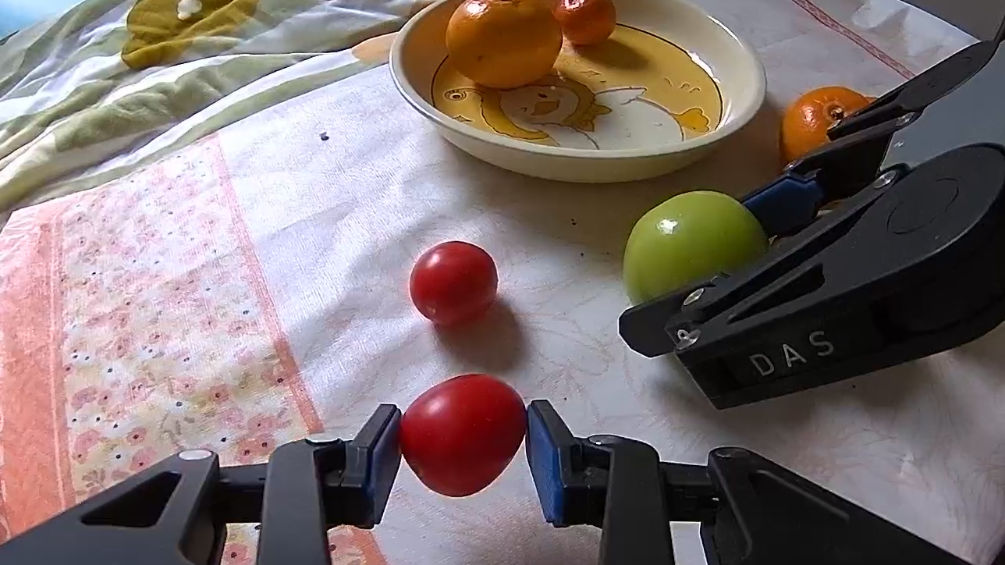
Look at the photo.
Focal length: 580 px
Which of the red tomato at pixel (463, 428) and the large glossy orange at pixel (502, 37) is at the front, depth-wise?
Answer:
the red tomato
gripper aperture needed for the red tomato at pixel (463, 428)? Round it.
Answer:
0.03 m
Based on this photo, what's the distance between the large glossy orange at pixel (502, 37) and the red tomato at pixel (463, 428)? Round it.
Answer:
0.22 m
